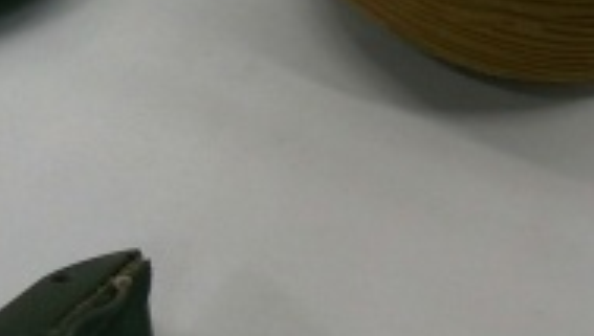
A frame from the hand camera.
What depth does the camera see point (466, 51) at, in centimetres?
11.2 centimetres.
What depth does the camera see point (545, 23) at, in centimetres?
10.1 centimetres.
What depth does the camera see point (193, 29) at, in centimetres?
14.0 centimetres.
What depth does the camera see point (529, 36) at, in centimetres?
10.3 centimetres.
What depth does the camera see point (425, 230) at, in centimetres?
10.9 centimetres.
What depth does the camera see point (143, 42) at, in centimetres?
14.0 centimetres.
